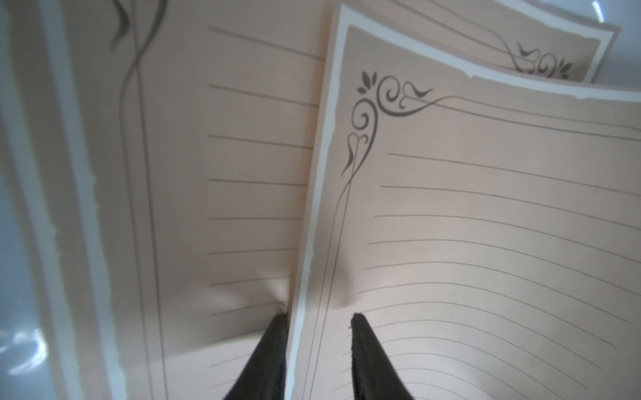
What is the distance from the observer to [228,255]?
0.073 meters

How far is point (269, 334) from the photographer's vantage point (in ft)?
0.264

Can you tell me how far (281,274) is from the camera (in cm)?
8.3

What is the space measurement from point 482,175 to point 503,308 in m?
0.079

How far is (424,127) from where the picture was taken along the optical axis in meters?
0.083

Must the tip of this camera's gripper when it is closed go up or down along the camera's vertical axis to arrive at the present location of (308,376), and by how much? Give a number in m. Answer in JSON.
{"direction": "down", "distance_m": 0.027}

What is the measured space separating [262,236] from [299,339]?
50 mm

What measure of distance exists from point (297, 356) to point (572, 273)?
139 mm

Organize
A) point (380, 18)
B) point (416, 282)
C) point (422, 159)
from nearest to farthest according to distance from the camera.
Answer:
point (380, 18) → point (422, 159) → point (416, 282)

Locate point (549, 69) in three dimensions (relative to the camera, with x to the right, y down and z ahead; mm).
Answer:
(95, -50, 92)

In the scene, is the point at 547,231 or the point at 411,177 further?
the point at 547,231

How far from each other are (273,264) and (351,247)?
3.1cm

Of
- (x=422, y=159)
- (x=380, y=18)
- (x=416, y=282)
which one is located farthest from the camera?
(x=416, y=282)

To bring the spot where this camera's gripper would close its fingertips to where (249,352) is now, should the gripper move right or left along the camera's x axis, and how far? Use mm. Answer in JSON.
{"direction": "left", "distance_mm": 28}

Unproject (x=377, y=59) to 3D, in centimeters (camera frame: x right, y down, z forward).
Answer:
(1.8, -4.1, 7.0)

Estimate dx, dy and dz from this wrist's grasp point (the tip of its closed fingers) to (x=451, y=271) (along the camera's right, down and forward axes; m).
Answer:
(0.068, -0.015, 0.021)

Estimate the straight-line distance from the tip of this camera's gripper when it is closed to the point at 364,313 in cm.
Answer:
2.4

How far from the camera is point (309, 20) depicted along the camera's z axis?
2.40 inches

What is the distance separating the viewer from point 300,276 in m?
0.086

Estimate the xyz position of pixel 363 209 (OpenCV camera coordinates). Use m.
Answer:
(0.017, 0.004, 0.086)

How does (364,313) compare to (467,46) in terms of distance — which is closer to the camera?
(467,46)

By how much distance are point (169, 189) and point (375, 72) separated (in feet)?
0.227

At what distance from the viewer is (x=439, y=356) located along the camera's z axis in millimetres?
138

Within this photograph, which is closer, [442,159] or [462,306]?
[442,159]

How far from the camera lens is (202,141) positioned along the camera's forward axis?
0.199 feet

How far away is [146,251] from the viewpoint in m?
0.064

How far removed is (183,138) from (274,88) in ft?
0.090
